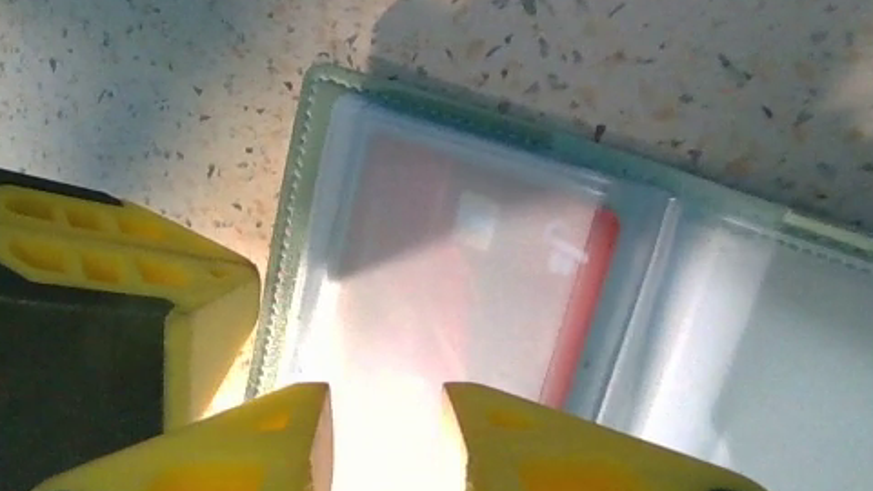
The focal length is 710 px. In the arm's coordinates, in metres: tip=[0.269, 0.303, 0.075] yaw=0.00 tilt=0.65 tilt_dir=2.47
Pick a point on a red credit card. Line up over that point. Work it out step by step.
Red credit card: pixel (592, 290)
Where the gripper would land: (523, 316)
Offset right in the image: about 0.013 m
Offset up in the image: about 0.007 m
Image right, in the arm's axes = (cos(yaw), sin(yaw)) = (cos(0.00), sin(0.00)) = (1.000, 0.000)
Image up, in the arm's axes = (-sin(yaw), cos(yaw)) = (0.000, 1.000)
Move = offset right * image right + offset up * image up = 0.013 * (1.000, 0.000) + 0.007 * (0.000, 1.000) = (0.013, 0.007) m
Target = tip + move = (0.269, 0.303) + (0.013, 0.007) = (0.282, 0.310) m
Length of the move = sqrt(0.013^2 + 0.007^2) = 0.015 m
Lined up to begin with (within 0.02 m)? 0.015 < 0.02, so yes
